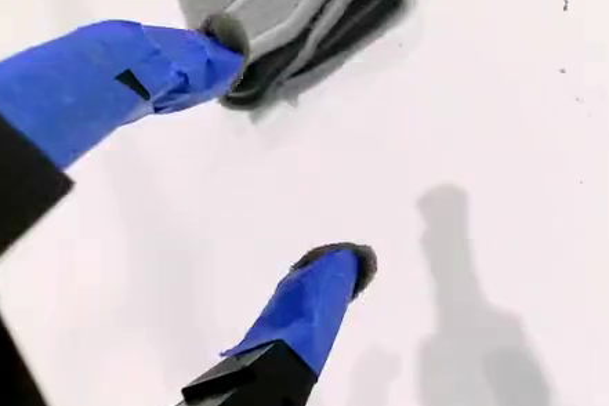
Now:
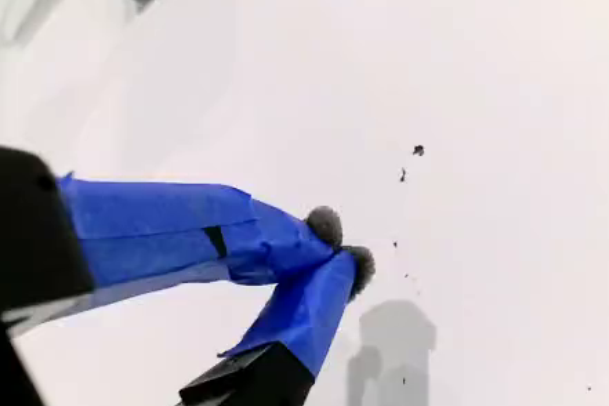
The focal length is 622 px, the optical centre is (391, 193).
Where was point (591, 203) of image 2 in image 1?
out of view
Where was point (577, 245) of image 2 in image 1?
out of view
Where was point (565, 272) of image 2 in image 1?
out of view
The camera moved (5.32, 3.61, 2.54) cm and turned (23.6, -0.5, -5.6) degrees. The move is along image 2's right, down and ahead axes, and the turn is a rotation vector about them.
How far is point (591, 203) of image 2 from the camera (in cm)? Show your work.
Match in image 1: out of view, so can't triangulate
Estimated depth: about 14.7 cm
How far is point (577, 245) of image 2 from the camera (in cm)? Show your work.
Match in image 1: out of view, so can't triangulate
Estimated depth: about 14.5 cm
